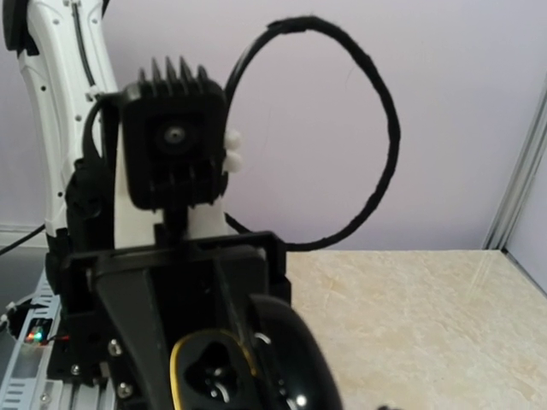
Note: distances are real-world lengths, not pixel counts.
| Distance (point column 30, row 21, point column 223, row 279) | 13.0 inches |
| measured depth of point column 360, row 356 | 21.3 inches |
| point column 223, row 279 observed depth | 6.3 inches |
